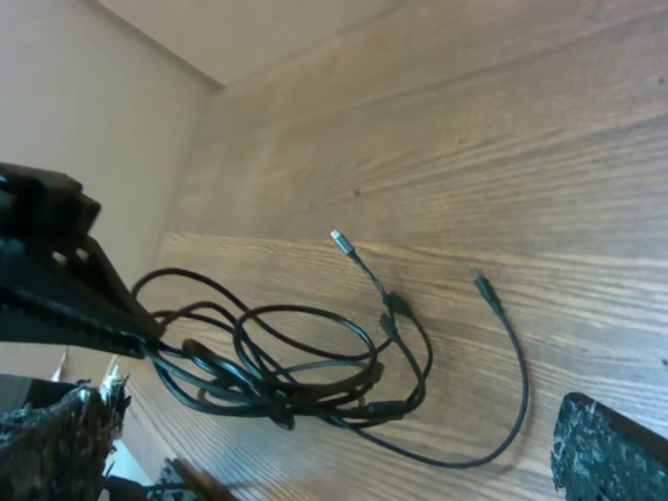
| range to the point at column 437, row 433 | 0.401 metres. |
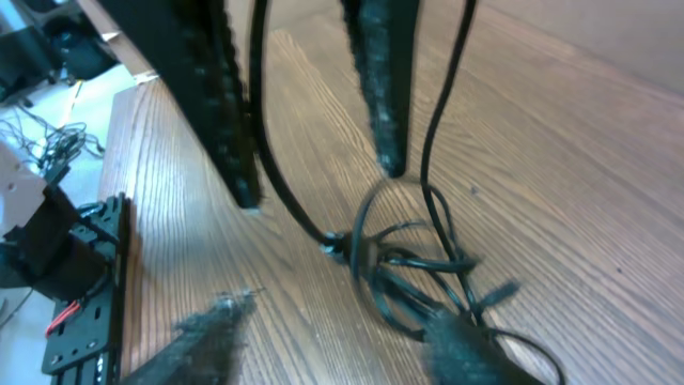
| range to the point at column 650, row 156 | 0.393 metres. |
